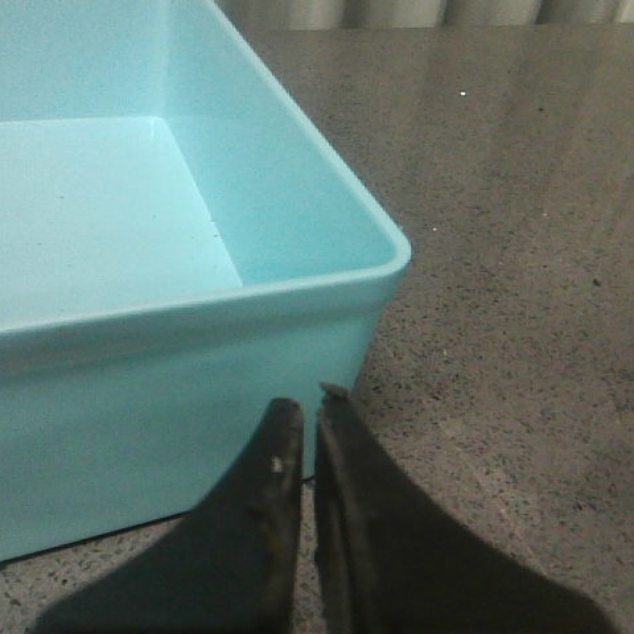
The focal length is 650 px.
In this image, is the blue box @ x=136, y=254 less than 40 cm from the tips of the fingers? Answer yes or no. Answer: Yes.
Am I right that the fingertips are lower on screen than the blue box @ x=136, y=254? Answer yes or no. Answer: Yes.
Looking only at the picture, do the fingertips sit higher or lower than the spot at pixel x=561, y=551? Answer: Higher.
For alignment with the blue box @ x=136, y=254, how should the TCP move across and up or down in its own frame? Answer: Left 8.0 cm / down 2.2 cm.
